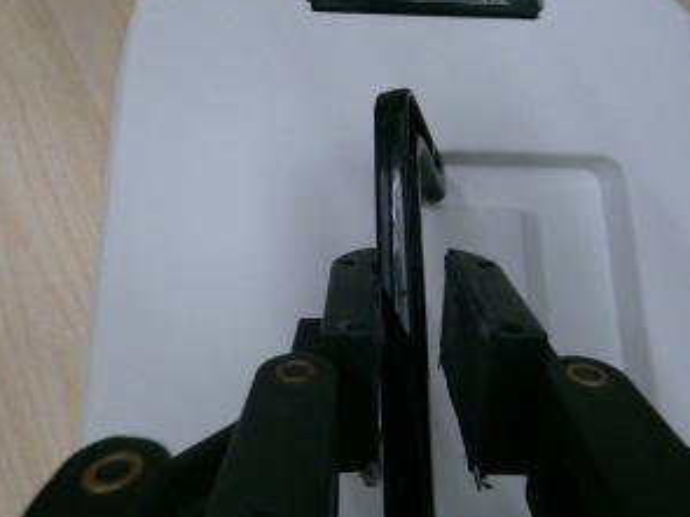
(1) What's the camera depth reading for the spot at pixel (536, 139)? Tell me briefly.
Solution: About 143 millimetres.
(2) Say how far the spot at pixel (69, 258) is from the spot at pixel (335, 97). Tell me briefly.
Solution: My estimate is 95 millimetres.
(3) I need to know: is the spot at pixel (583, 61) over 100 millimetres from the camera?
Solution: yes
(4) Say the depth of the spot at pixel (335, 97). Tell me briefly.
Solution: The camera is 144 millimetres from the spot at pixel (335, 97).
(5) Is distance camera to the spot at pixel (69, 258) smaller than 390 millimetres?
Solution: yes
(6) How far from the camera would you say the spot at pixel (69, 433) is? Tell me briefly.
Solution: I'd estimate 147 millimetres.
